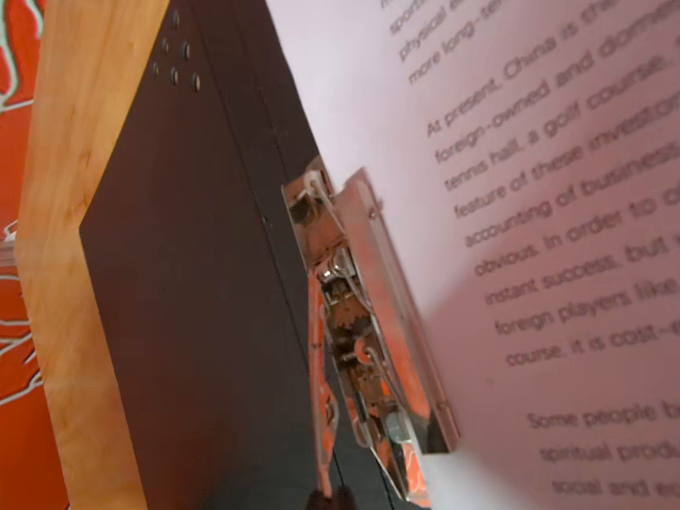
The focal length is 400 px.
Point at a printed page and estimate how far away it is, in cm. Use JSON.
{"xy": [621, 123], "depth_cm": 6.9}
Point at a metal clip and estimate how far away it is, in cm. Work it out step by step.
Pixel: (366, 330)
Edge pixels: (353, 175), (392, 486)
Size in the image = sqrt((392 - 353)^2 + (486 - 175)^2) = 313 px
Real size ≈ 8.4 cm
Distance from the camera = focal length * real size / size in the image = 400 * 8.4 / 313 = 10.7 cm
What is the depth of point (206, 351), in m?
0.20
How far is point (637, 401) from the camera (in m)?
0.07
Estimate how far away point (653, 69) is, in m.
0.07
